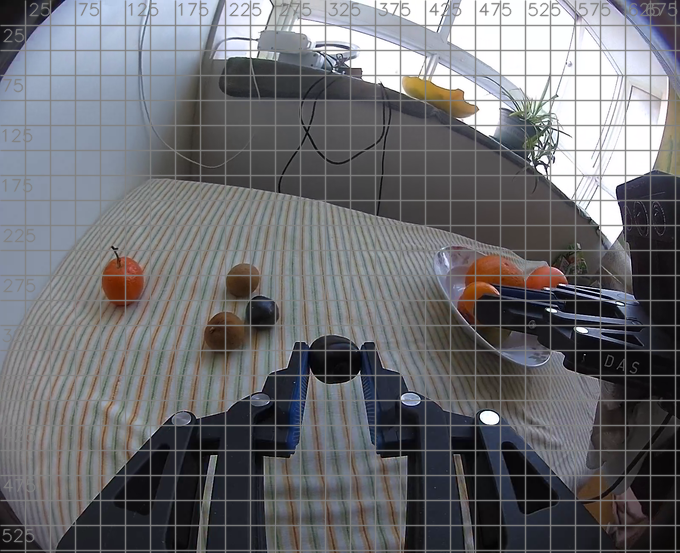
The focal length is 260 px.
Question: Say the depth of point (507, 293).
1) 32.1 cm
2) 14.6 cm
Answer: 2) 14.6 cm

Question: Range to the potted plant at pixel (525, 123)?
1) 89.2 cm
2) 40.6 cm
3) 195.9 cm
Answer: 2) 40.6 cm

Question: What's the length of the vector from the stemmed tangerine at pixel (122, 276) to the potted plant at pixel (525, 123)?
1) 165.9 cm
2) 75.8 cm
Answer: 2) 75.8 cm

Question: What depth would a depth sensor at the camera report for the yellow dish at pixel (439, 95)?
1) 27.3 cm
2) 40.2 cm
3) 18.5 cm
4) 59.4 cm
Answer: 2) 40.2 cm

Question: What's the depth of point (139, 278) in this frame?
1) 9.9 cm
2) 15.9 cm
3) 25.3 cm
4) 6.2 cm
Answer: 2) 15.9 cm

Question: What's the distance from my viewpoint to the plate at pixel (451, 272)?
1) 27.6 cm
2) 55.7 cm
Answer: 1) 27.6 cm

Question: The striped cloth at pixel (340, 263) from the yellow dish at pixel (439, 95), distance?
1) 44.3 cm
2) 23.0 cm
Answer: 1) 44.3 cm

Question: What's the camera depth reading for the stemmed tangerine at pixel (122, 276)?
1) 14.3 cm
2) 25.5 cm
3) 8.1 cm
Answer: 1) 14.3 cm

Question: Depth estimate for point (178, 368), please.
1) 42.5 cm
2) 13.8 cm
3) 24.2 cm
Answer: 2) 13.8 cm

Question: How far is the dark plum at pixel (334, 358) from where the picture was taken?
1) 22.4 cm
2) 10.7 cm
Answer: 2) 10.7 cm

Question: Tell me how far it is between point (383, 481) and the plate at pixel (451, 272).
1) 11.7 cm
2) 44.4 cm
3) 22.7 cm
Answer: 3) 22.7 cm

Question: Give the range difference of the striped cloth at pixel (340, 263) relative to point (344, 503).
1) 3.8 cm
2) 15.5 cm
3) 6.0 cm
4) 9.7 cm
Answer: 2) 15.5 cm

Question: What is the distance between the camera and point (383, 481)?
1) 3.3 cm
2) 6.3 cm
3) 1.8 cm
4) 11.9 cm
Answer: 4) 11.9 cm

